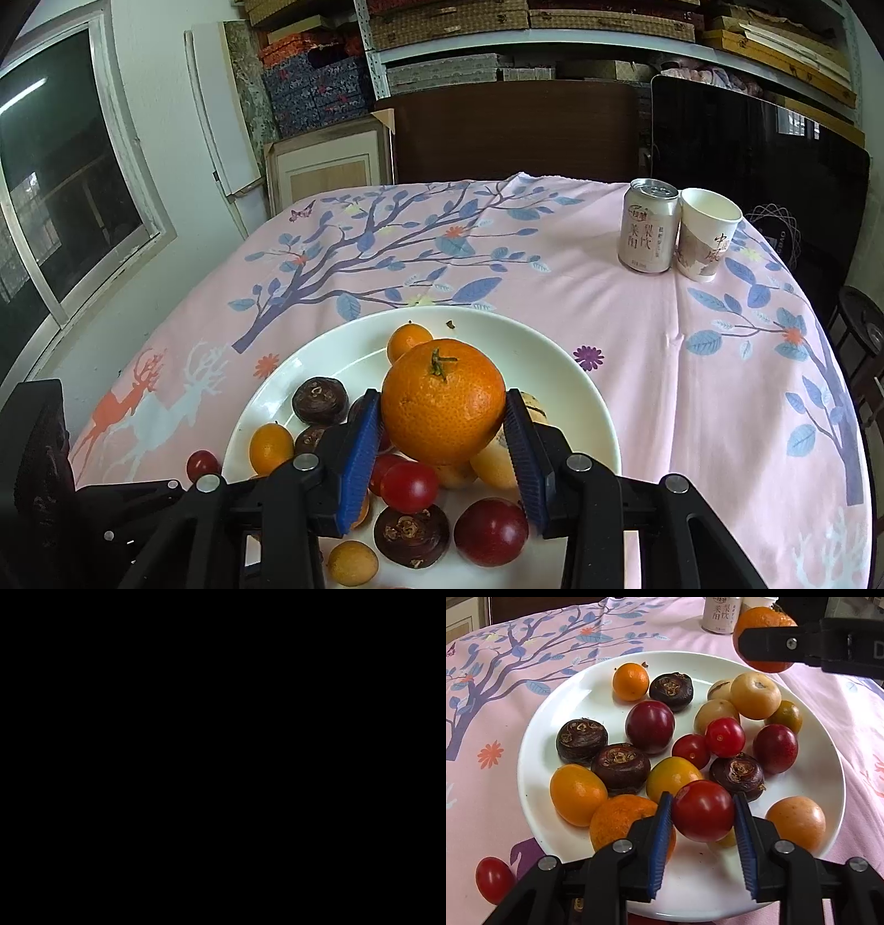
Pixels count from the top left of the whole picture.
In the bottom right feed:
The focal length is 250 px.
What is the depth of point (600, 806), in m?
0.12
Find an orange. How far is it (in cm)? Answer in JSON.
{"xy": [759, 620], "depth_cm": 13.2}
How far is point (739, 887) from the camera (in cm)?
12.8
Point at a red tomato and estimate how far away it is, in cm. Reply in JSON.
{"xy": [703, 810], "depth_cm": 10.8}
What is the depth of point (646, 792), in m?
0.15
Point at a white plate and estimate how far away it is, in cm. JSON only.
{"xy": [576, 699], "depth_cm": 20.7}
